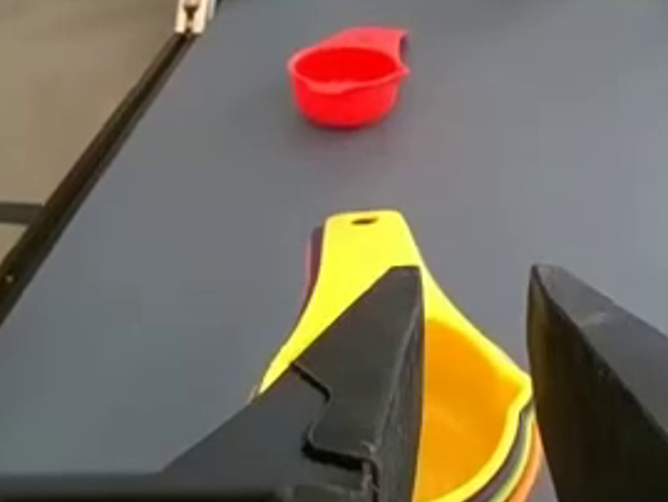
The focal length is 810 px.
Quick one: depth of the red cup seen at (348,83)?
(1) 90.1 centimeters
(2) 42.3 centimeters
(2)

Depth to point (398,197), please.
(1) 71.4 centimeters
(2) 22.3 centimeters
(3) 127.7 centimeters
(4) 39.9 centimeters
(4)

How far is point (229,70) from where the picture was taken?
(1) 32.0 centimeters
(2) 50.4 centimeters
(2)

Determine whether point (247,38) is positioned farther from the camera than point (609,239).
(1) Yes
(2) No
(1)

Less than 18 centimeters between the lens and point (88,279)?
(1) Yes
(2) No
(2)

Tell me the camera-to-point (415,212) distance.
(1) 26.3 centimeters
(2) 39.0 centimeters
(2)

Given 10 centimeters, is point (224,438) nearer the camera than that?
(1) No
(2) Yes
(2)

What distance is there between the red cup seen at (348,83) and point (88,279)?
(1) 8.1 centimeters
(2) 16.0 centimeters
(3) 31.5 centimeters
(2)

